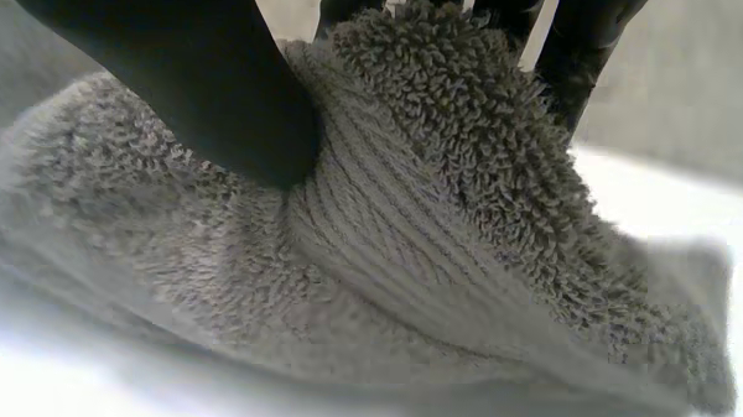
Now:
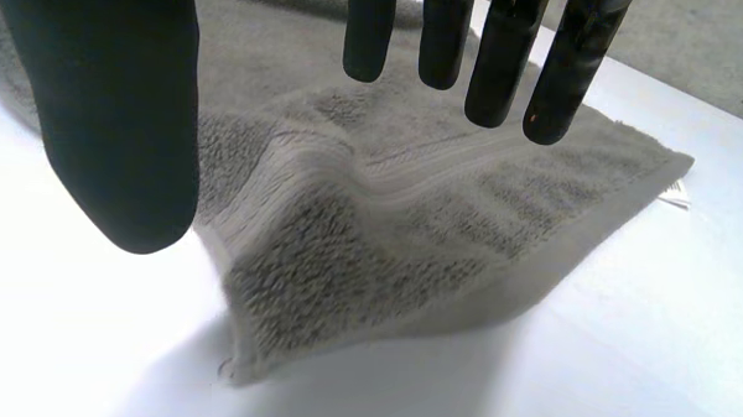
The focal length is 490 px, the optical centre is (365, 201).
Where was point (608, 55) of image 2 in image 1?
[606, 135]
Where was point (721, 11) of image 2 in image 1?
[721, 72]
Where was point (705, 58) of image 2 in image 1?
[717, 123]
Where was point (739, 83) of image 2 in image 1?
out of view
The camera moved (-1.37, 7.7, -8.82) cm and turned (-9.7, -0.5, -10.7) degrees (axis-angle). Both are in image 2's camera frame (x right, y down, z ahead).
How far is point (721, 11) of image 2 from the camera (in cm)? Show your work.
Same point in image 1: (721, 72)
Lens distortion: small
With the camera's turn undone = (721, 72) rotated by (9.7, 0.5, 10.7) degrees = (772, 52)
Disparity in x = 772 - 721 = 51 px
Pixels from centre = 772 - 365 = 407 px
Depth = (focal length · move right - pixels from centre · move ahead) / disparity = (490 · (-1.37) - 407 · (-8.82)) / 51 = (-671.3 - (-3589.74)) / 51 = 2918.44 / 51 = 57.2 cm
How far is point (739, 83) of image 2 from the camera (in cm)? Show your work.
Same point in image 1: out of view, so can't triangulate
Depth ≈ 58.5 cm
